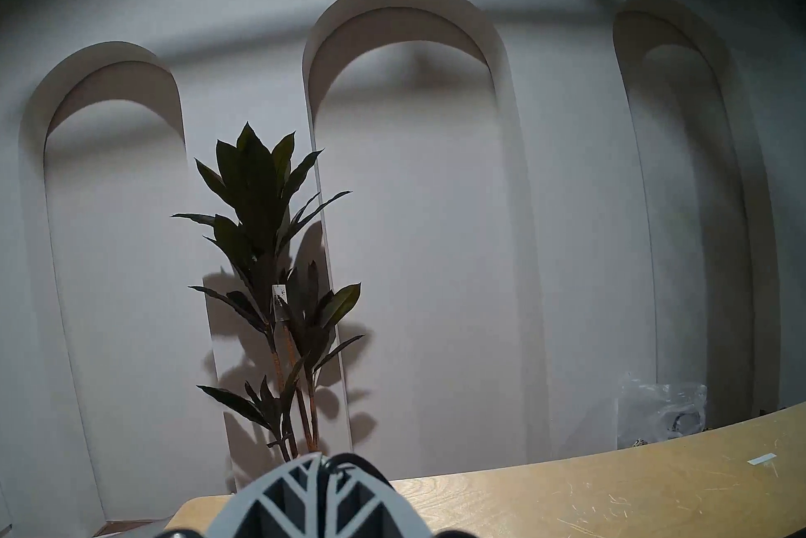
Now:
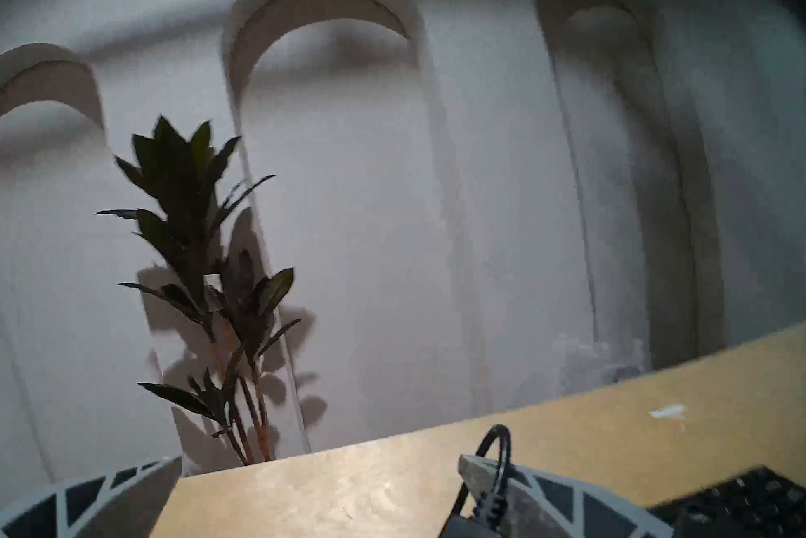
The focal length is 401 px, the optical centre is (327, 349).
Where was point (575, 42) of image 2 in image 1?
[648, 78]
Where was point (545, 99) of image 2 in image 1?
[620, 133]
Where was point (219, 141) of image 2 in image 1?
[299, 154]
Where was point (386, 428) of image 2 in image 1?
[435, 452]
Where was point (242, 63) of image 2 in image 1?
[321, 79]
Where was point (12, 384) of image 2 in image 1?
[68, 375]
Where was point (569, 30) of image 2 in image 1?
[644, 67]
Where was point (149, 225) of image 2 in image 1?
[224, 231]
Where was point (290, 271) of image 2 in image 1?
[356, 287]
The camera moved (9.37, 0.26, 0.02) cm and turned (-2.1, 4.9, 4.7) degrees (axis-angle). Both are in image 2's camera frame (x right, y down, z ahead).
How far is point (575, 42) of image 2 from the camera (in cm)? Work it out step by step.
Same point in image 1: (648, 78)
Lens distortion: too large to triangulate
Depth ≈ 158.1 cm
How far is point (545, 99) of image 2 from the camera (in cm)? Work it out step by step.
Same point in image 1: (620, 133)
Lens distortion: too large to triangulate
Depth ≈ 144.6 cm
